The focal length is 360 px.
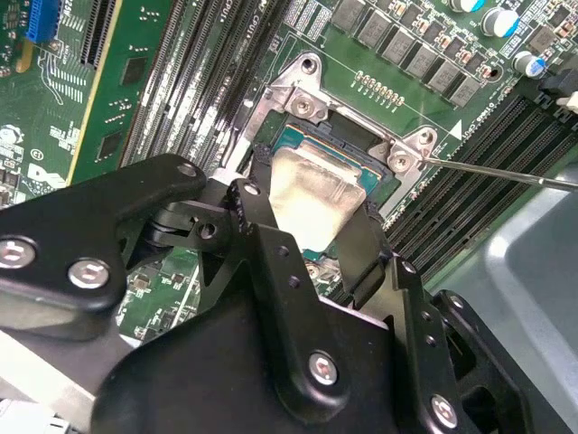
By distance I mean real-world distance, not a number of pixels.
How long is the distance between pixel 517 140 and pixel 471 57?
0.04 meters

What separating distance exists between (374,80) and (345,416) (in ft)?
0.37

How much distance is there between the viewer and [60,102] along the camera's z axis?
0.14 metres

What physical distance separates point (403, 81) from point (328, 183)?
0.05 metres

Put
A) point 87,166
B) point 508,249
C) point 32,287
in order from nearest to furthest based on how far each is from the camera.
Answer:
1. point 32,287
2. point 87,166
3. point 508,249

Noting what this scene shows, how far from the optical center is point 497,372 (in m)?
0.09

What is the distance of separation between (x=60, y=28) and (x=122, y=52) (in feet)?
0.13

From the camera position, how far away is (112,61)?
4.02 inches

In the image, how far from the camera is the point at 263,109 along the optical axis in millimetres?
139

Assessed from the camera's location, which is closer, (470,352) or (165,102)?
(470,352)

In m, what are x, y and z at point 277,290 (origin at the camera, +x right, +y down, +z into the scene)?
(-0.002, 0.015, 0.073)

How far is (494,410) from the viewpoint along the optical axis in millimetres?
87

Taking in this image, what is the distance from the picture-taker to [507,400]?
86mm

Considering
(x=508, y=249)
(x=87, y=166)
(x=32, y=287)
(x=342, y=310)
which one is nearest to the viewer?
(x=32, y=287)

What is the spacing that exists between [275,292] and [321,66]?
92 millimetres

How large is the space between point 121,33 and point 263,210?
63mm

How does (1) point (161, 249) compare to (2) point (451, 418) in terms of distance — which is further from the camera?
(1) point (161, 249)

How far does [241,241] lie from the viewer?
0.311 feet

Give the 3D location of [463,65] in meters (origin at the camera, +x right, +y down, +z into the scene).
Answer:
(0.064, -0.054, 0.129)

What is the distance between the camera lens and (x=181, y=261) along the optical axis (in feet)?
0.61

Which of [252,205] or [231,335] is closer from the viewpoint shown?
[231,335]

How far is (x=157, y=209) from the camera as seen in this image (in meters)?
0.09

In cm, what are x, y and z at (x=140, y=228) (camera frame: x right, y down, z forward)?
(-3.6, 0.3, 8.7)
